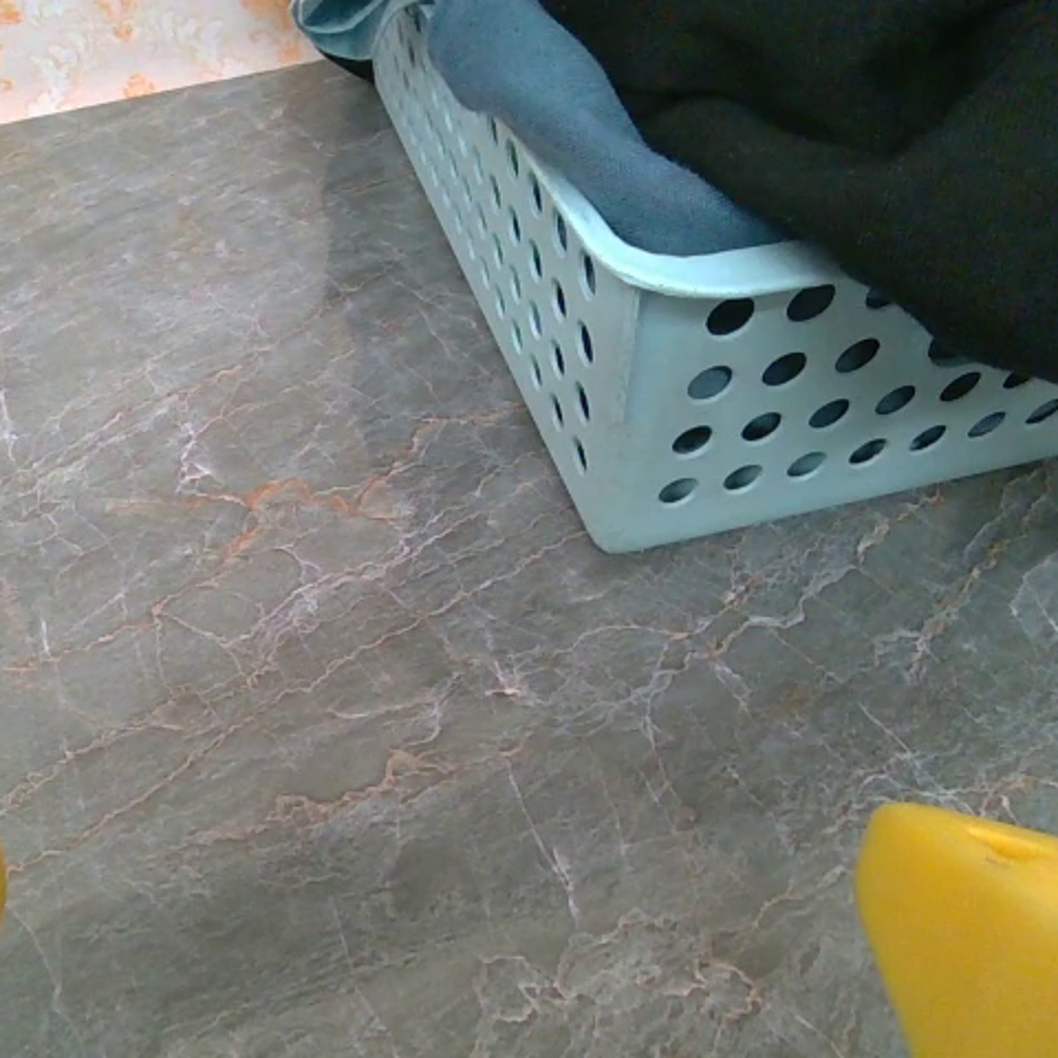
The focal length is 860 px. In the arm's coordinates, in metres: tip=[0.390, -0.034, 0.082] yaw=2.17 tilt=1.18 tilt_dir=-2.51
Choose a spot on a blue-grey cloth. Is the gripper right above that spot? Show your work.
Blue-grey cloth: at (571, 111)
Going straight down, the gripper lands at: (461, 997)
Offset right in the image ~ 0.026 m
Offset up in the image ~ 0.103 m
Image right, in the arm's axes = (cos(yaw), sin(yaw)) = (cos(2.17), sin(2.17)) = (-0.564, 0.826)
Image up, in the arm's axes = (-sin(yaw), cos(yaw)) = (-0.826, -0.564)
Move = offset right * image right + offset up * image up = 0.026 * (-0.564, 0.826) + 0.103 * (-0.826, -0.564) = (-0.100, -0.037) m
New position = tip + move = (0.390, -0.034) + (-0.100, -0.037) = (0.290, -0.071) m
Length of the move = sqrt((-0.100)**2 + (-0.037)**2) = 0.107 m
Lined up (within 0.02 m)? 0.107 >= 0.02, so no
